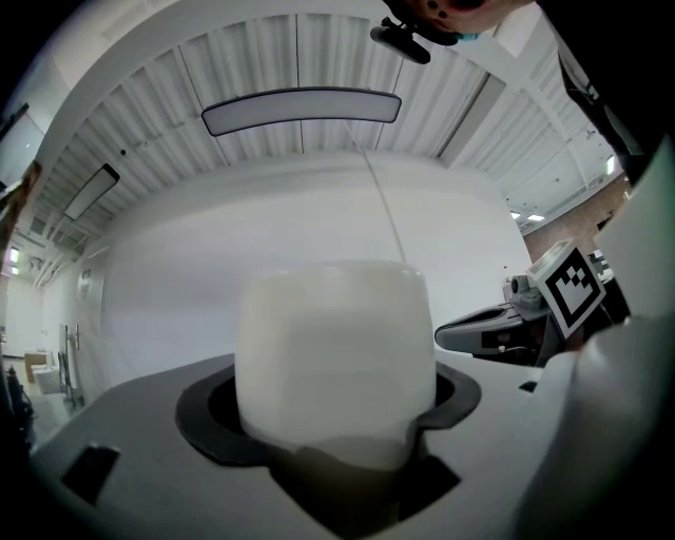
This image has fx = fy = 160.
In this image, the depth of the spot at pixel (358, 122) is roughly 101.4 cm.
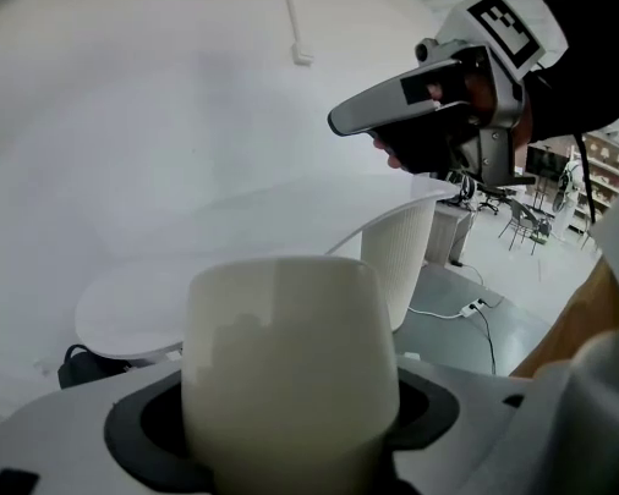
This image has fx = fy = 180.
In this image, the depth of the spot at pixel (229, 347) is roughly 6.5 cm.
